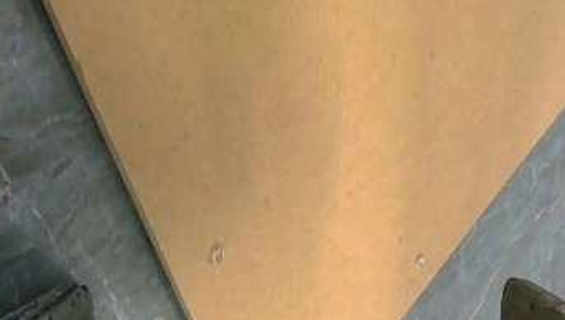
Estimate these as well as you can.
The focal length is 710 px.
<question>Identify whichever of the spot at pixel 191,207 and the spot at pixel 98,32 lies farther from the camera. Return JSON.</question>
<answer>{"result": "spot at pixel 191,207"}</answer>
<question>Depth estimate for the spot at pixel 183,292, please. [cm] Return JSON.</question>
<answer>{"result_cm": 17.4}</answer>
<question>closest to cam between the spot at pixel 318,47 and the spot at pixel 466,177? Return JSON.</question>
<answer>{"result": "spot at pixel 318,47"}</answer>
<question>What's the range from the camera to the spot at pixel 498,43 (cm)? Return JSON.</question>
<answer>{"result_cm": 28.1}</answer>
